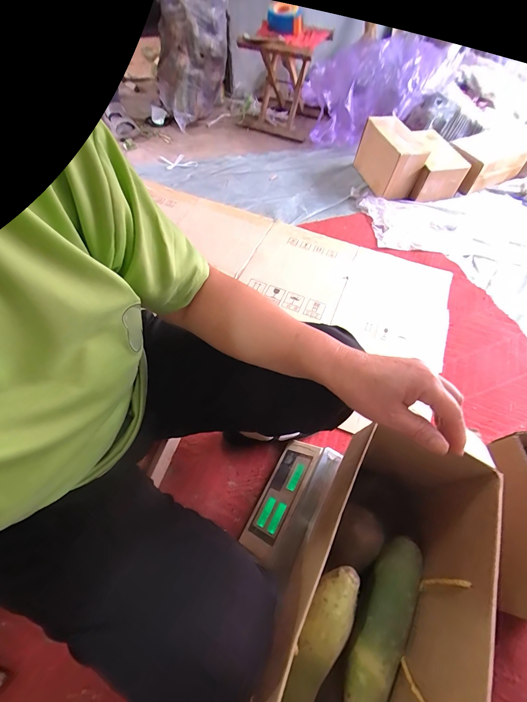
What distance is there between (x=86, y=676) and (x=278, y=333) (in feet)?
2.277

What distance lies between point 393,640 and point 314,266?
3.039 feet

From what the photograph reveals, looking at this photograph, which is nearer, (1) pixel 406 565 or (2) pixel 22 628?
(1) pixel 406 565

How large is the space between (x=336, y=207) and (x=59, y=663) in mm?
1403

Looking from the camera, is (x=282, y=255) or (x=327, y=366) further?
(x=282, y=255)

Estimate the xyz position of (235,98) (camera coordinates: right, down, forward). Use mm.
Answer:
(-153, -1390, 1714)

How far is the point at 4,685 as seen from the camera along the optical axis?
518 mm

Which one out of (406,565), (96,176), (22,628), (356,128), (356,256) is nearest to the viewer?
(96,176)

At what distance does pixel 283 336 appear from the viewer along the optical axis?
1.007 feet

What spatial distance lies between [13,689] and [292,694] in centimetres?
52.3

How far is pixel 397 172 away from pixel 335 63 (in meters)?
0.599

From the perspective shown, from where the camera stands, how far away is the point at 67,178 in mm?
207

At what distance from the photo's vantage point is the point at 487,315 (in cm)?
93.5

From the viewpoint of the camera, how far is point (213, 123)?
155.3cm

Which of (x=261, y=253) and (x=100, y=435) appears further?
(x=261, y=253)

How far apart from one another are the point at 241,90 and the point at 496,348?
178.4 cm

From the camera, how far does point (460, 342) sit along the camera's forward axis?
0.885m

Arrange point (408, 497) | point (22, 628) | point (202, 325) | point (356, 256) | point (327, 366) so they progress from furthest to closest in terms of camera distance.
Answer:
point (356, 256)
point (22, 628)
point (408, 497)
point (202, 325)
point (327, 366)

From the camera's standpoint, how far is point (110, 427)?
317 millimetres

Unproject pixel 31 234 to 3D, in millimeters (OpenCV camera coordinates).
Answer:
(-139, -70, 186)

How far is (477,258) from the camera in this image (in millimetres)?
1062

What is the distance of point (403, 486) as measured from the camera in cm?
50.3

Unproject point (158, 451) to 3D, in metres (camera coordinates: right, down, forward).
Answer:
(-0.228, 0.220, 0.678)
